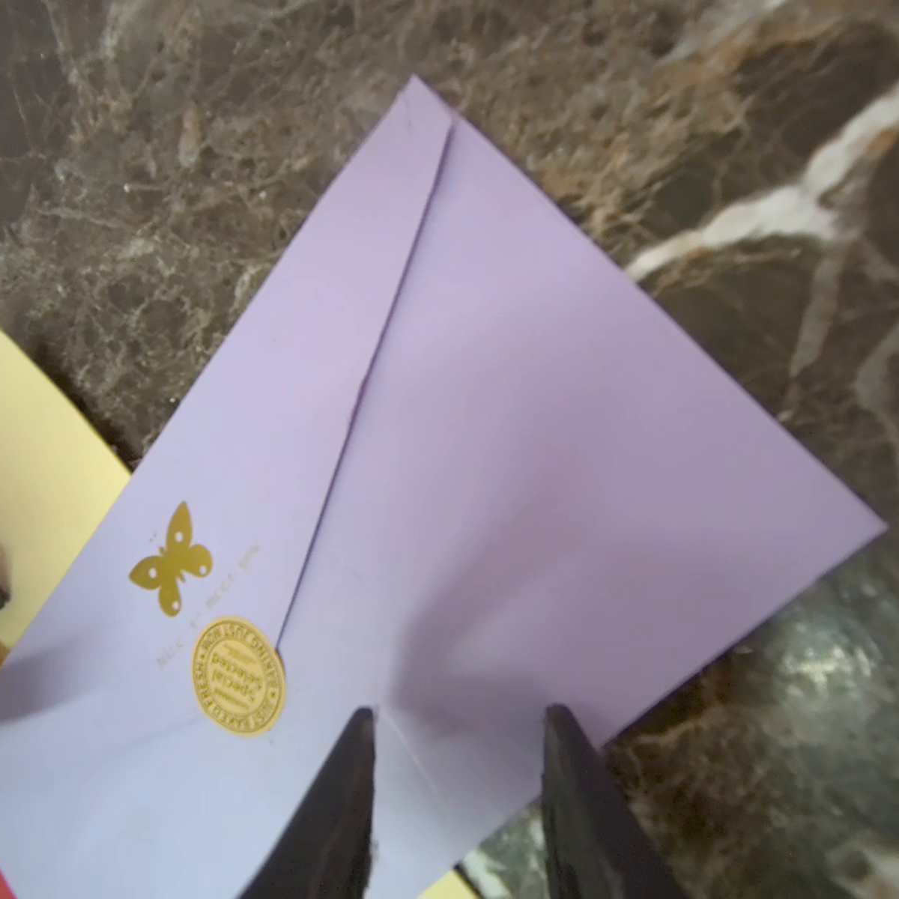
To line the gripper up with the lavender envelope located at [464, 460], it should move 1 mm to the right and 42 mm up.
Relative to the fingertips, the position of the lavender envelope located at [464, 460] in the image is higher.
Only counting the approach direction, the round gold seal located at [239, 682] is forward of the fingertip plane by 20 mm.
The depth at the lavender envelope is 99 mm.
